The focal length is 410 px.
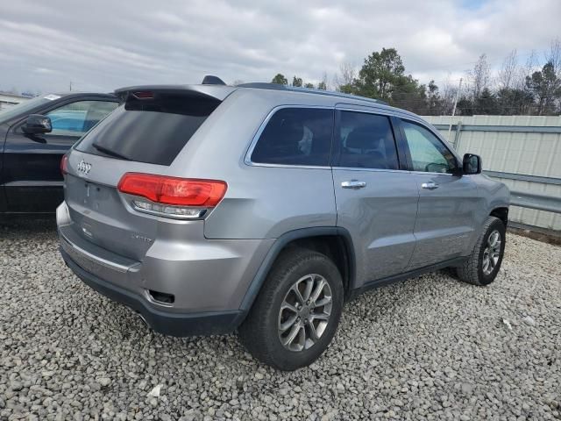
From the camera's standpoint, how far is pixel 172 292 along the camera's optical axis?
6.97 feet

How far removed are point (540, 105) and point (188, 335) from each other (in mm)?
29375

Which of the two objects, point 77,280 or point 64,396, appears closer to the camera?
point 64,396

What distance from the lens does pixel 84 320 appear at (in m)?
3.08

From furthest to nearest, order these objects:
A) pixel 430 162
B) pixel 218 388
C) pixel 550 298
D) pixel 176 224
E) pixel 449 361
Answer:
pixel 550 298 → pixel 430 162 → pixel 449 361 → pixel 218 388 → pixel 176 224

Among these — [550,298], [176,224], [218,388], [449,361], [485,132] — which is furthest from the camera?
[485,132]

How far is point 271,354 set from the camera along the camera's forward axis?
2.50m

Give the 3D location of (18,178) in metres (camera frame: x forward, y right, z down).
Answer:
(4.34, -2.74, -0.33)

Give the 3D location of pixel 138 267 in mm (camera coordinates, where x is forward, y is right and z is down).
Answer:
(2205, -753, 301)

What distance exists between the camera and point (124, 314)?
3207 millimetres

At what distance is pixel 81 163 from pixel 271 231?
4.48 ft

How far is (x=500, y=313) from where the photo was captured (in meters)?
3.94

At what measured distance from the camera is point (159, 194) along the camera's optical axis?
2111 mm

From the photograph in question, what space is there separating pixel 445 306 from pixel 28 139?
15.0 ft

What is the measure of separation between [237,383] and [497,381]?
70.5 inches

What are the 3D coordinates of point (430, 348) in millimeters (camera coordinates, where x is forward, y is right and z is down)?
(3191, 1157, 1063)

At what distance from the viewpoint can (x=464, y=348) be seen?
10.6ft

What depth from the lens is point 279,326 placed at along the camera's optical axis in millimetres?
2512

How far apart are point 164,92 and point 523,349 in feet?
10.9

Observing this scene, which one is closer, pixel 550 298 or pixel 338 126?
pixel 338 126

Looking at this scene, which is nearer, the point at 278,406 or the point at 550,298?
the point at 278,406

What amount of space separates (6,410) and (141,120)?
5.73ft

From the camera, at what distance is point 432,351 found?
3158 mm
